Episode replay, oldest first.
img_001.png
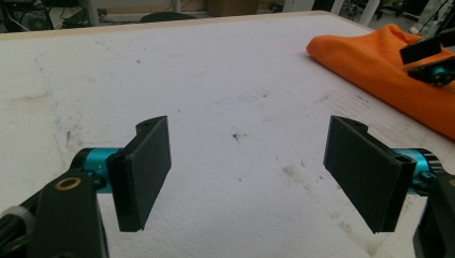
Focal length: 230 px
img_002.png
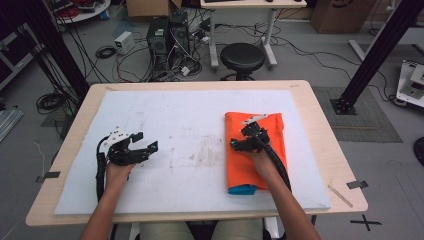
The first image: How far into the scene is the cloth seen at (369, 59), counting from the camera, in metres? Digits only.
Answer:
0.287
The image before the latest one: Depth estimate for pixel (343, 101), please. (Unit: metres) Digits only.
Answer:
0.271
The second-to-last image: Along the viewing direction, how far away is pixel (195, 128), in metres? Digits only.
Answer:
0.199
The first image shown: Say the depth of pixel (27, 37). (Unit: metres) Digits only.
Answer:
0.275
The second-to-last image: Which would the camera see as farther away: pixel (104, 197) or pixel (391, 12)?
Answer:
pixel (391, 12)
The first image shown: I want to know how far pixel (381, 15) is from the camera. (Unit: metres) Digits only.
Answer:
3.280
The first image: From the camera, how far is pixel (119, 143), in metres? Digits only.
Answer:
0.175
